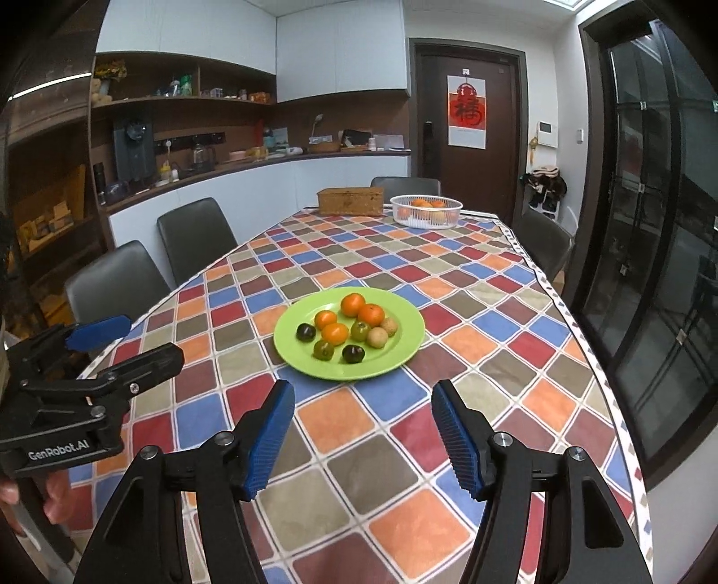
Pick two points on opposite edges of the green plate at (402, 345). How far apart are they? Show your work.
True span ~ 21.6 cm
Edges: (274, 333), (423, 333)
Span in the image = 423 - 274 = 149 px
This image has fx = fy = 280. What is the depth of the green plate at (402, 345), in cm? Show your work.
Distance from the camera = focal length * true span / span in the image = 280 * 21.6 / 149 = 40.6 cm
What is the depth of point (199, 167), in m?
1.363
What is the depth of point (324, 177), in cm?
196.2
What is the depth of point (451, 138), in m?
1.966
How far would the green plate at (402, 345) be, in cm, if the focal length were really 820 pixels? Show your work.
Distance from the camera = focal length * true span / span in the image = 820 * 21.6 / 149 = 118.9 cm
